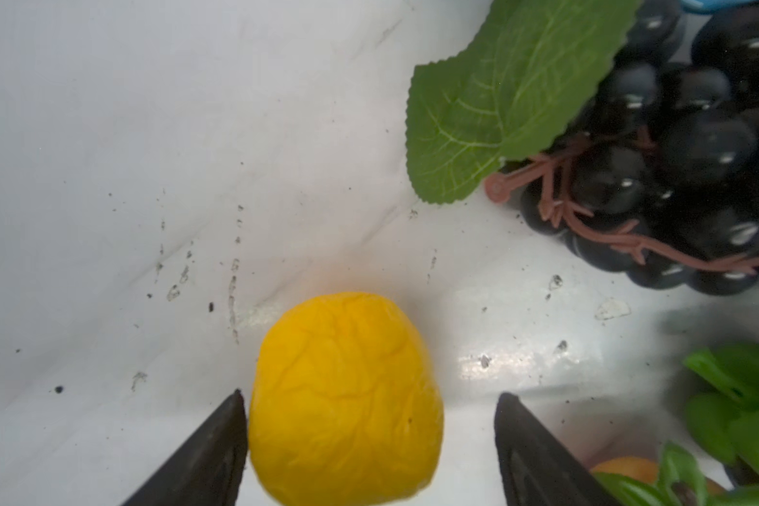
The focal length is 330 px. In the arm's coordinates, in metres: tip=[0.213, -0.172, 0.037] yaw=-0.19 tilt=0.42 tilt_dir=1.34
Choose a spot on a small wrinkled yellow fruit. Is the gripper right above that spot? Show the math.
Small wrinkled yellow fruit: pixel (345, 426)
Going straight down, the gripper lands at: (372, 413)
Error right in the image ≈ -0.007 m
Error up in the image ≈ 0.008 m (measured parallel to the ground, though from here the point appears below the landing spot)
Image right, in the arm's axes = (cos(yaw), sin(yaw)) = (cos(-0.19), sin(-0.19)) = (0.982, -0.189)
Image up, in the arm's axes = (-sin(yaw), cos(yaw)) = (0.189, 0.982)
Move = error right * image right + error up * image up = -0.007 * (0.982, -0.189) + 0.008 * (0.189, 0.982) = (-0.005, 0.009) m
Goal = tip + move = (0.213, -0.172) + (-0.005, 0.009) = (0.208, -0.163) m
Length of the move = sqrt((-0.005)^2 + 0.009^2) = 0.010 m
Lined up (within 0.02 m)? 0.010 < 0.02, so yes
